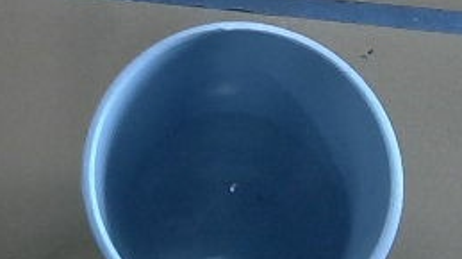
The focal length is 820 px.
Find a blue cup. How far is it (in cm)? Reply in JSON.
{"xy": [241, 181], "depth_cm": 29.2}
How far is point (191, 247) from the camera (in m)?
0.291
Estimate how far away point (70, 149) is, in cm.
31.5
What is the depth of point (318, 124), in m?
0.243
